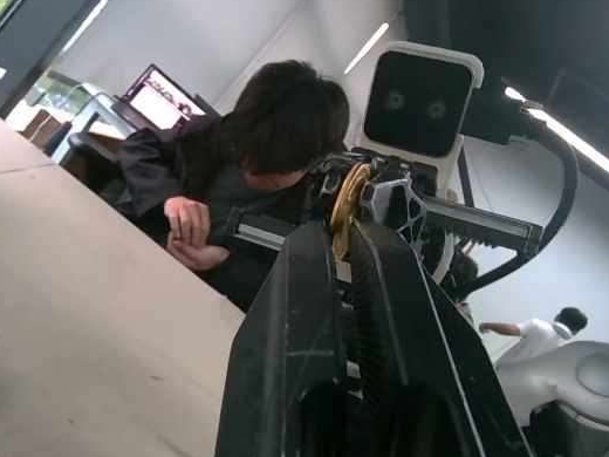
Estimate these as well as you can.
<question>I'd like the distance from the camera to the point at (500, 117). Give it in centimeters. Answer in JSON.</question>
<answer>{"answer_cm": 17.9}</answer>
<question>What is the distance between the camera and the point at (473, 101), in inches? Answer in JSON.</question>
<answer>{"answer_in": 7.0}</answer>
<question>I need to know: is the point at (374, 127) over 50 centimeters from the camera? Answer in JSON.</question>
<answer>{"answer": false}</answer>
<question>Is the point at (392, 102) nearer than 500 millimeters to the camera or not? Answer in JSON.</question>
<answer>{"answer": true}</answer>
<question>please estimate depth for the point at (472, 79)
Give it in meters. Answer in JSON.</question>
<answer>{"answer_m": 0.176}</answer>
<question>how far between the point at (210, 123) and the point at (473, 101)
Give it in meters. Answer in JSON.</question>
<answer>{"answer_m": 0.906}</answer>
